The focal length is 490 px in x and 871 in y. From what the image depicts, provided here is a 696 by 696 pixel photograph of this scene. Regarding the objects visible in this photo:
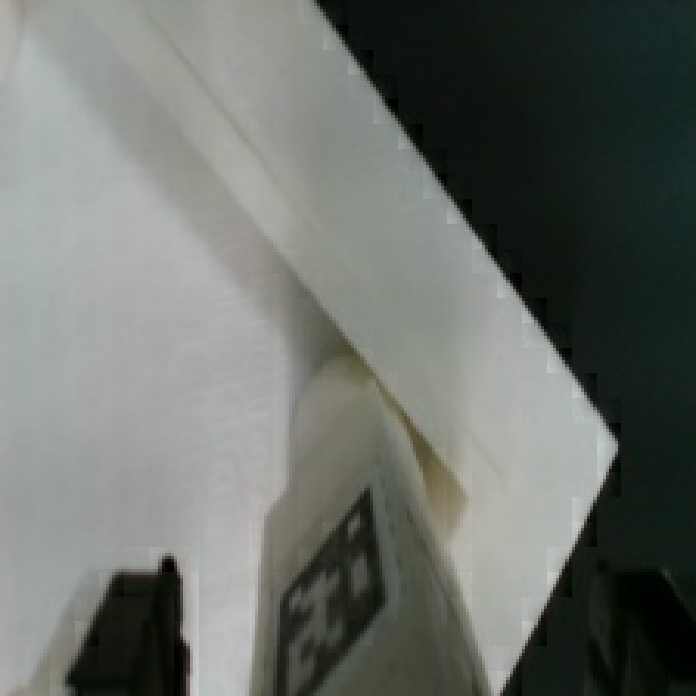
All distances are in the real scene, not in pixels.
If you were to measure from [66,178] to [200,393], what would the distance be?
43mm

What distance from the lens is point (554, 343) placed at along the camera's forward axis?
140mm

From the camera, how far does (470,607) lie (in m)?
0.118

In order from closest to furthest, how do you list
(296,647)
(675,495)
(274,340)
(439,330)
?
(296,647)
(439,330)
(274,340)
(675,495)

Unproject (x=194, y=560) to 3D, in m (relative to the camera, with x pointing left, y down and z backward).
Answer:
(0.044, 0.034, -0.137)

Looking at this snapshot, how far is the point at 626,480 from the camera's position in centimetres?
14.9

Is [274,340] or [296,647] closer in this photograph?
[296,647]

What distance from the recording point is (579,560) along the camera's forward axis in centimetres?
15.2

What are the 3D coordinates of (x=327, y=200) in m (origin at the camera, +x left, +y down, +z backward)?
(0.005, -0.016, -0.100)

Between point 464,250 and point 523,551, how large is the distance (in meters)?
0.044

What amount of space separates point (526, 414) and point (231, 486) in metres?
0.078

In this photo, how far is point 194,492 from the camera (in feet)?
0.441

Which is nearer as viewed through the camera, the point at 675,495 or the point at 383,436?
the point at 383,436

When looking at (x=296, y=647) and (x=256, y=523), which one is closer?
(x=296, y=647)

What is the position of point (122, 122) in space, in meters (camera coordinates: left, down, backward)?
(0.055, -0.030, -0.118)

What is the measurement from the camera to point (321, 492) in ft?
0.328

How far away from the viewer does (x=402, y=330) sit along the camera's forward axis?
0.348 ft

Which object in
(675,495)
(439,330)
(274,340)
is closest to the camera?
(439,330)

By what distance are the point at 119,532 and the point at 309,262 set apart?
0.074 meters

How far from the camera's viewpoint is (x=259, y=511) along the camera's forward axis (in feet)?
0.449

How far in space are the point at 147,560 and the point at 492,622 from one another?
0.092m

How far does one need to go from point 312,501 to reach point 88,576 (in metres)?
0.075

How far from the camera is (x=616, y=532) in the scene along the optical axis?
152mm
